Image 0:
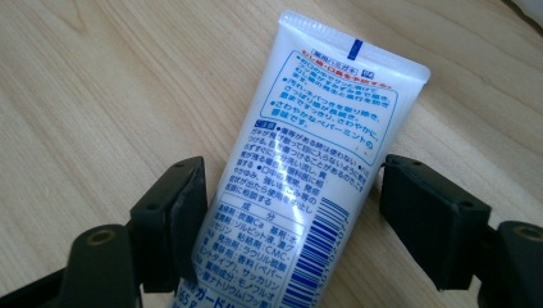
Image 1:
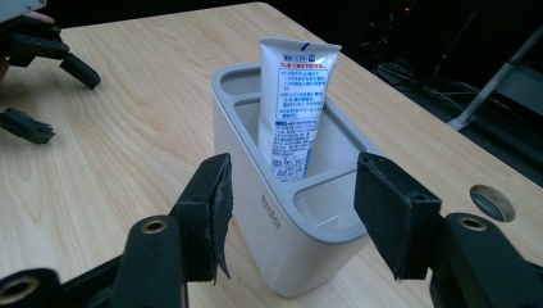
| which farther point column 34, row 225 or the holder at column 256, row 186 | point column 34, row 225 |
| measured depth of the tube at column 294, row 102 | 0.17 m |
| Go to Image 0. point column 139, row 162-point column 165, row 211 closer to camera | point column 165, row 211 |
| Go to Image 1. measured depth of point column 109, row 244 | 0.22 m |
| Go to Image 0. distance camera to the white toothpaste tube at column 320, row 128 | 0.09 m |
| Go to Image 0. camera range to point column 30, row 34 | 0.12 m |
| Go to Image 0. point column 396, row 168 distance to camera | 0.08 m |
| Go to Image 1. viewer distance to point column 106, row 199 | 0.25 m |
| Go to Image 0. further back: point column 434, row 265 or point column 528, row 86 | point column 528, row 86 |
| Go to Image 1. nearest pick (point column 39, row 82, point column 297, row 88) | point column 297, row 88 |
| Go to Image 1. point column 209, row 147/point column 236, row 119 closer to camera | point column 236, row 119 |
